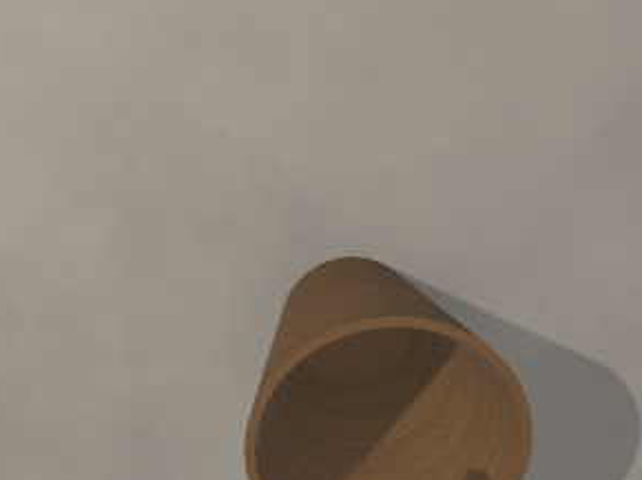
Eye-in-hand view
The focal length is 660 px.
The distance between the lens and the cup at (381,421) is 24.7 centimeters.
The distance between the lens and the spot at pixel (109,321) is 26.1 centimeters.
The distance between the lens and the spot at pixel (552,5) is 24.1 centimeters.
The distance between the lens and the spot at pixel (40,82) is 23.4 centimeters.
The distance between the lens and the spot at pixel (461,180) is 25.6 centimeters.
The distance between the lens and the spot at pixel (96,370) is 26.6 centimeters.
